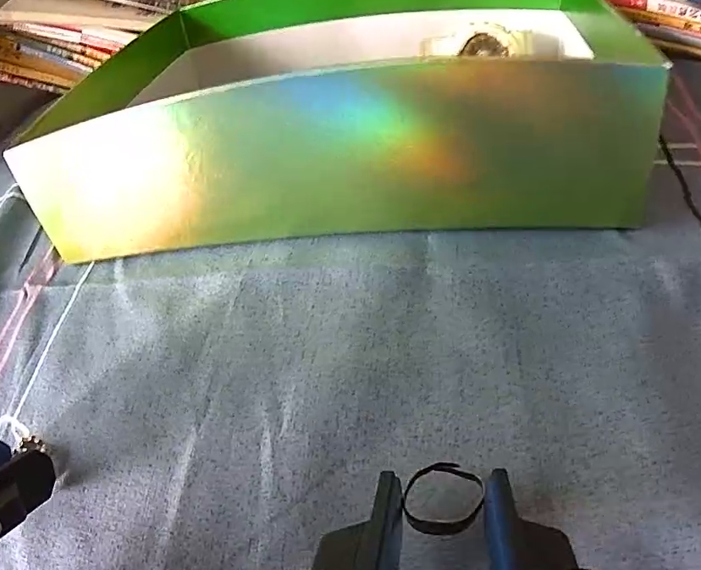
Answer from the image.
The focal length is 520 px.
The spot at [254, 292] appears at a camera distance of 20.2 cm.
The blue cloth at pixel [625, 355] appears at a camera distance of 14.8 cm.
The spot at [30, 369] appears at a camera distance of 20.3 cm.
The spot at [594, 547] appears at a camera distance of 10.8 cm.
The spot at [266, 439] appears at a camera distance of 15.4 cm.
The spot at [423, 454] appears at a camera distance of 14.0 cm.
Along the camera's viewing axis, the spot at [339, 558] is 8.5 cm out.
